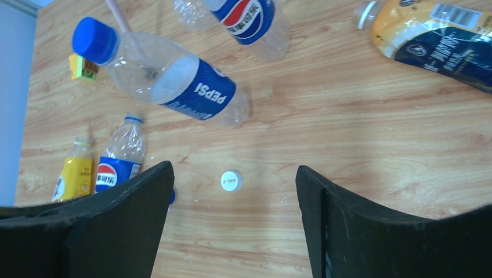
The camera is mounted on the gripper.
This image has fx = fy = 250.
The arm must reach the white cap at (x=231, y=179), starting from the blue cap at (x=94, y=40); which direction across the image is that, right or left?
right

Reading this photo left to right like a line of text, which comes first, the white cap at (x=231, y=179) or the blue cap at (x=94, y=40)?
the blue cap

